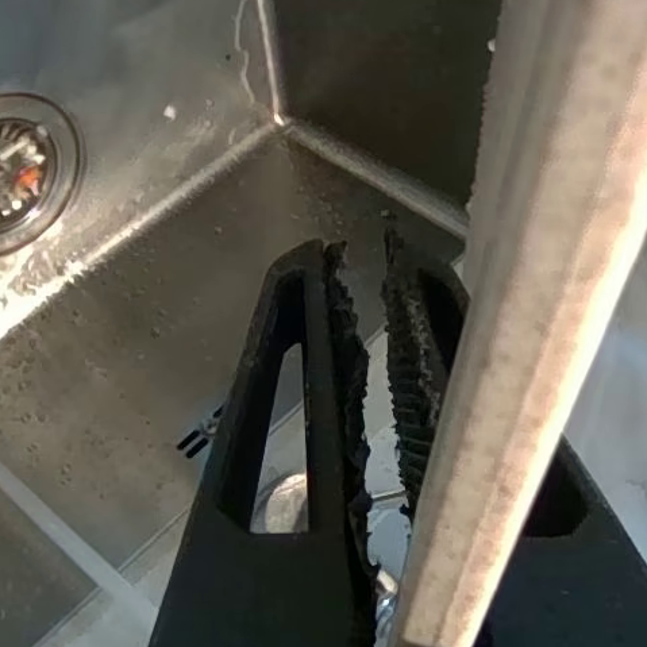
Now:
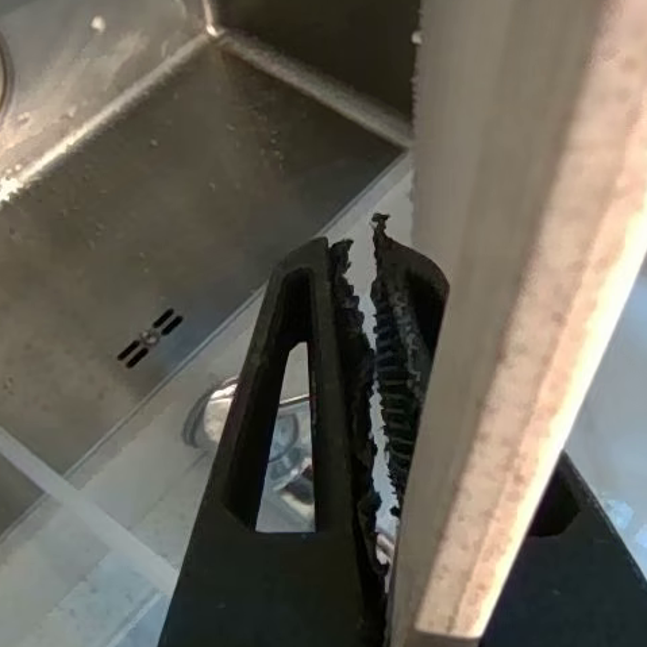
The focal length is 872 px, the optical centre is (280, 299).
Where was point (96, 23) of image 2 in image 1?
[168, 111]
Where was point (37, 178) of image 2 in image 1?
[101, 261]
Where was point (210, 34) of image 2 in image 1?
[276, 123]
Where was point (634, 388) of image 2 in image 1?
out of view
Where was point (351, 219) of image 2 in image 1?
hidden
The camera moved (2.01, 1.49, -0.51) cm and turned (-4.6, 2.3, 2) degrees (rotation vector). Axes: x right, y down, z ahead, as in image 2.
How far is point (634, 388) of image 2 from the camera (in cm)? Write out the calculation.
In image 1: out of view, so can't triangulate
Depth by eye ≈ 63.8 cm
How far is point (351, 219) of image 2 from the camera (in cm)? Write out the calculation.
In image 1: hidden, so can't triangulate
Depth by eye ≈ 62.3 cm
